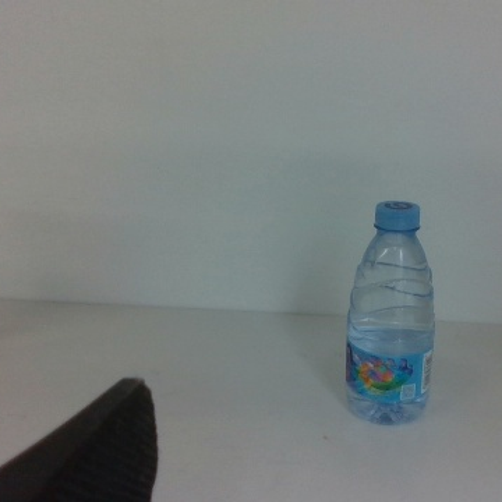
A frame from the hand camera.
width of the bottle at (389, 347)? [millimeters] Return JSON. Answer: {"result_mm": 62}
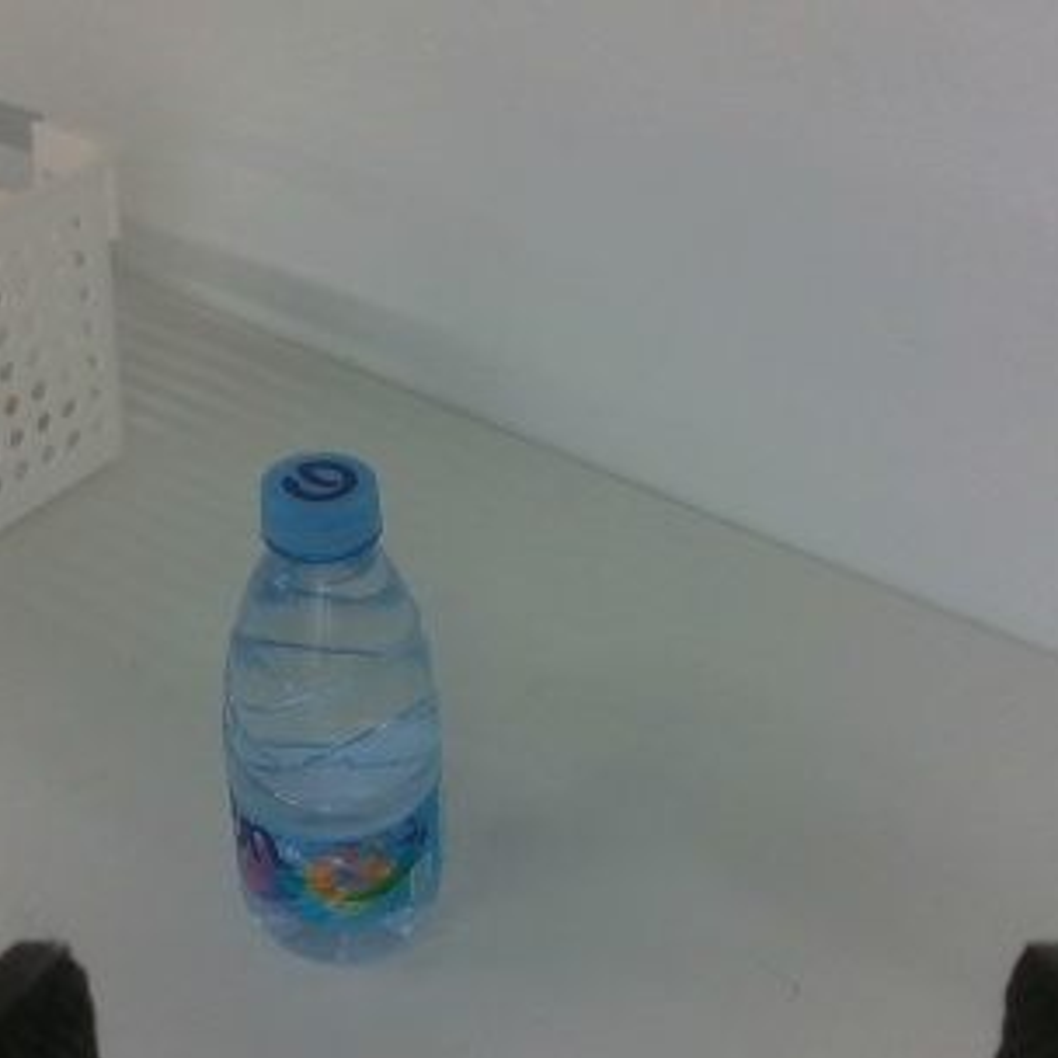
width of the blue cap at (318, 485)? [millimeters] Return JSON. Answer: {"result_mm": 29}
